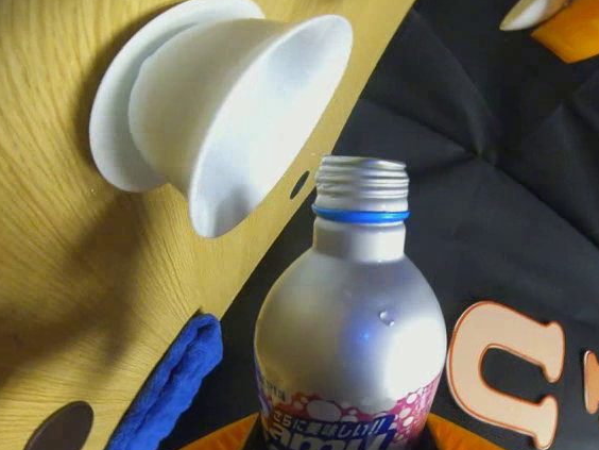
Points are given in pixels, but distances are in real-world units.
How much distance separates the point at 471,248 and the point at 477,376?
291 mm

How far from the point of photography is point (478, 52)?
2.145ft

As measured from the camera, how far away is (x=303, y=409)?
8.4cm

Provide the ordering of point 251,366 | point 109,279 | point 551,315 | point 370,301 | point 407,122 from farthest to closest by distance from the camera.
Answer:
point 407,122 > point 551,315 > point 251,366 > point 109,279 > point 370,301

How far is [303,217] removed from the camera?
644 millimetres

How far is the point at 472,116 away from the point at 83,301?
2.732 feet

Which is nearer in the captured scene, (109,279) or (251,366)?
(109,279)

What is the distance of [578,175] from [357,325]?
94.7cm

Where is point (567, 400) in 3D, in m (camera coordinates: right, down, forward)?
(0.547, 0.391, 0.449)

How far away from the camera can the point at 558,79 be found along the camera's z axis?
0.597 m

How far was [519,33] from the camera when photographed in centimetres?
60.3

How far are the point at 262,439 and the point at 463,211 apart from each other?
2.226ft

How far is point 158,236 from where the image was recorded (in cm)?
20.3

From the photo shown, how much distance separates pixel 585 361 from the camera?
0.522 m

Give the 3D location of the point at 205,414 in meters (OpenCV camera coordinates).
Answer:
(-0.145, 0.299, 0.408)

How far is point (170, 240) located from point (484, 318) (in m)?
0.565

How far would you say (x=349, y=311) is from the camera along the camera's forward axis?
3.34 inches

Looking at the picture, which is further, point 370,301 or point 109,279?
point 109,279

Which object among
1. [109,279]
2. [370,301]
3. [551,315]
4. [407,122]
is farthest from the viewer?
[407,122]

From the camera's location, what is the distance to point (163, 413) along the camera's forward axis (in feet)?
0.992

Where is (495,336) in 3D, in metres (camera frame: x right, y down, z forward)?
(0.359, 0.225, 0.521)

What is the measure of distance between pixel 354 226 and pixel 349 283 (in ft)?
0.057

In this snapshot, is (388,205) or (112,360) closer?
(388,205)
